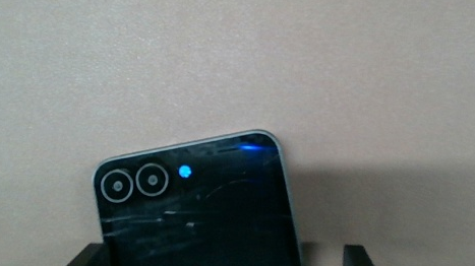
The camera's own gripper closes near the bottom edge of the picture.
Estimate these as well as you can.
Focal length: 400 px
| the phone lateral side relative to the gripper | Left. |
